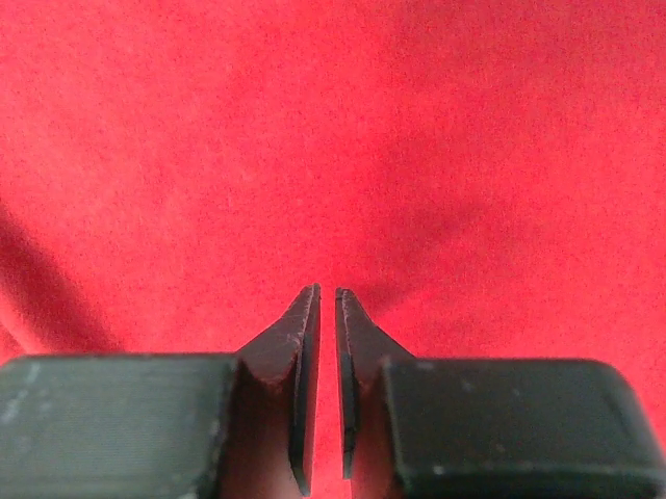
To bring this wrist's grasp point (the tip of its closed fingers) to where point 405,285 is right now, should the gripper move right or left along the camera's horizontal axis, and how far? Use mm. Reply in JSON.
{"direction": "right", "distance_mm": 32}

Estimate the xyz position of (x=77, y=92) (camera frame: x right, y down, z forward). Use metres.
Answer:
(-0.093, -0.057, 0.146)

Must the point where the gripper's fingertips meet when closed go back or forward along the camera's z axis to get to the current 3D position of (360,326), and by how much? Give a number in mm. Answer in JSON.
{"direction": "back", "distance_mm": 45}

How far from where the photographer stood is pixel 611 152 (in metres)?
0.150

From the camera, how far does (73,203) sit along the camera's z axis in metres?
0.160

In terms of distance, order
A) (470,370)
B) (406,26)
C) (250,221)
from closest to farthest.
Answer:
(470,370)
(406,26)
(250,221)

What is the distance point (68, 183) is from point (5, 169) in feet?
0.077

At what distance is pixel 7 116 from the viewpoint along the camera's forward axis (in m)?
0.149

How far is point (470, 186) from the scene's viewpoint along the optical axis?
0.154m

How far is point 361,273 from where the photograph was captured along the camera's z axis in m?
0.169

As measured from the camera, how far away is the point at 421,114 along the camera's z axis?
0.483 feet

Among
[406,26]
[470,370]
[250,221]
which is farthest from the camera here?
[250,221]

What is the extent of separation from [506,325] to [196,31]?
0.549 feet

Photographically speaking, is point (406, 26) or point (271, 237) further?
point (271, 237)

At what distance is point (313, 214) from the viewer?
16.0 cm

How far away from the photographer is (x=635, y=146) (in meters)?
0.149

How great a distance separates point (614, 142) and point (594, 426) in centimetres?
15.3

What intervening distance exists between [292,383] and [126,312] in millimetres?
132

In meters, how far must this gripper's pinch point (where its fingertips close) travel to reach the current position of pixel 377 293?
0.030

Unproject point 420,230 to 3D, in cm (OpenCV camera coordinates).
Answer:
(3.4, -0.7, 16.1)

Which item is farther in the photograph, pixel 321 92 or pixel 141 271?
pixel 141 271

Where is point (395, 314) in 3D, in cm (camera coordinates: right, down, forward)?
(2.6, 2.8, 17.5)

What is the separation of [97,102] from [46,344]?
0.359ft

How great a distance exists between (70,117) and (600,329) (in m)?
0.231

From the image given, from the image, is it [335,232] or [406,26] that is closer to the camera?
[406,26]

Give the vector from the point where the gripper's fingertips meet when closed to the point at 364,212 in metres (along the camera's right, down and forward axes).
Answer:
(0.015, -0.032, 0.010)

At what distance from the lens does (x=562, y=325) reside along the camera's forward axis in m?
0.175
